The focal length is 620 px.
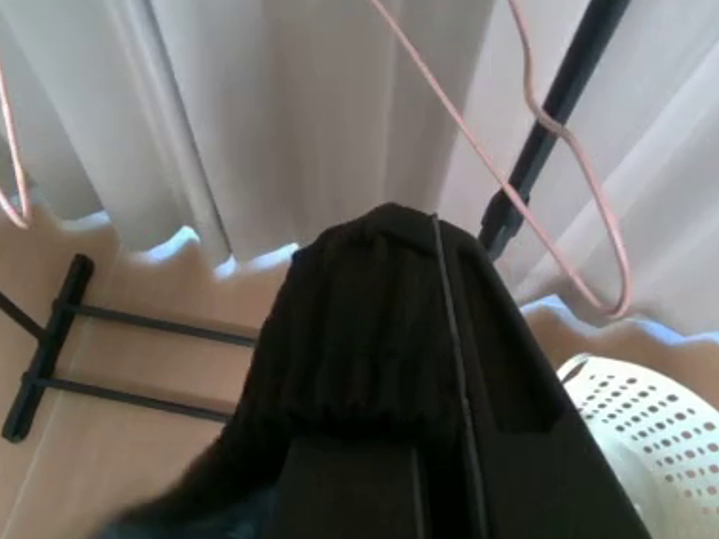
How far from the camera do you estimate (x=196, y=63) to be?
84.3 cm

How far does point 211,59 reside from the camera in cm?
84.4

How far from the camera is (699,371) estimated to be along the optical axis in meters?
1.373

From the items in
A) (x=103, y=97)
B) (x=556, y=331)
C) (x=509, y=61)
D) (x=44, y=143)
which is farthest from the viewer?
(x=556, y=331)

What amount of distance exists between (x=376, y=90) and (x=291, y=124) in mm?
152

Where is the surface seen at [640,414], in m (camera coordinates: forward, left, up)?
(1.127, -0.520, -0.267)

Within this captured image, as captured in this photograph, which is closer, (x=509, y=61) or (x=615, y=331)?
(x=509, y=61)

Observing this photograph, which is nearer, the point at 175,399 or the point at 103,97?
the point at 103,97

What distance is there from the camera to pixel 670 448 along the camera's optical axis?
1.129m

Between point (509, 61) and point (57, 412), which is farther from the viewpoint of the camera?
point (57, 412)

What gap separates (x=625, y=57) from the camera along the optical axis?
2.382 ft

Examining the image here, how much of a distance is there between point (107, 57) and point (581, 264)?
0.910m

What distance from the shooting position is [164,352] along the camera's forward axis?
1346mm

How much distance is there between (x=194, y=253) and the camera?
145.8 cm

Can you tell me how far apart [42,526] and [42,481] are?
3.36 inches

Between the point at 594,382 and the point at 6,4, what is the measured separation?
1050 mm

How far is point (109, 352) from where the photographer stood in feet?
4.403

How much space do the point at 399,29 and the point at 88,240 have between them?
98.6 cm

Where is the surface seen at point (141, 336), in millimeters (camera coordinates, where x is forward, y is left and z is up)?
(1360, 472, -147)

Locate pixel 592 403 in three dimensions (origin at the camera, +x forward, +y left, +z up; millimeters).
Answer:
(1142, -437, -249)

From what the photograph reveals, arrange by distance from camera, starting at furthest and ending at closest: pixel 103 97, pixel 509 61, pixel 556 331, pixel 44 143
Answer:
pixel 556 331, pixel 44 143, pixel 103 97, pixel 509 61

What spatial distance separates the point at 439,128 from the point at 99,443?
3.037 ft

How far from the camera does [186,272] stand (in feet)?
4.708
